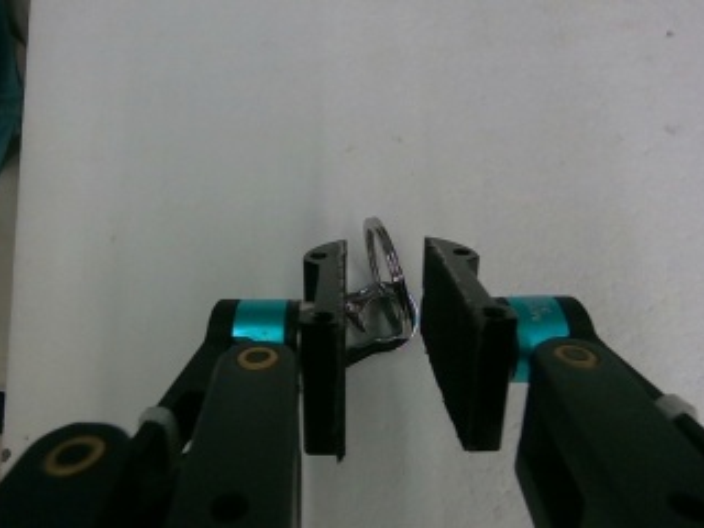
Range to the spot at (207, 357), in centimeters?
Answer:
About 8 centimeters
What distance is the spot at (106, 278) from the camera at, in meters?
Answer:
About 0.13 meters
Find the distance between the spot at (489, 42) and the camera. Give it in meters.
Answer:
About 0.15 meters
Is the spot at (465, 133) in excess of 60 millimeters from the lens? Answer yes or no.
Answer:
Yes
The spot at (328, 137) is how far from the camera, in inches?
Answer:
About 6 inches
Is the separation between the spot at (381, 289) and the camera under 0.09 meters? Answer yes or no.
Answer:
No
